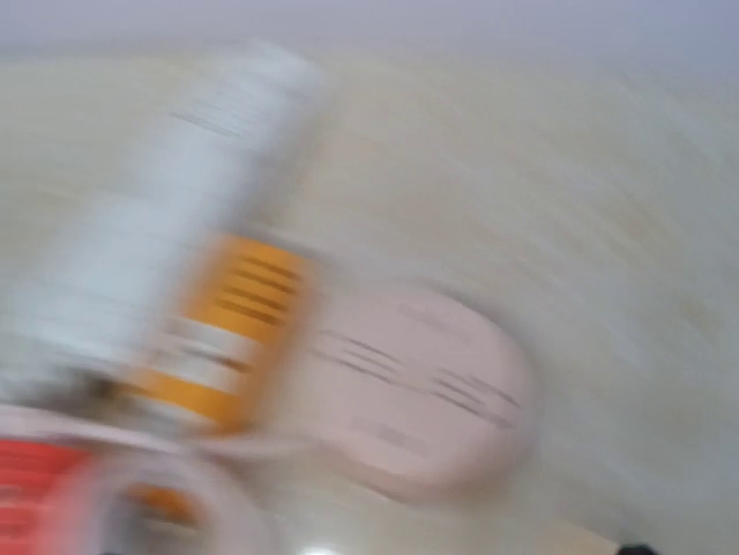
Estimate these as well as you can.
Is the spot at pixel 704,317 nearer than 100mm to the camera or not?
no

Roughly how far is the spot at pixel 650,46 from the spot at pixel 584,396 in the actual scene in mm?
around 304mm

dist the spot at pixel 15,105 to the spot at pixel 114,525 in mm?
around 512mm

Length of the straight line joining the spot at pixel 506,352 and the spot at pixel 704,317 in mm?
around 132mm

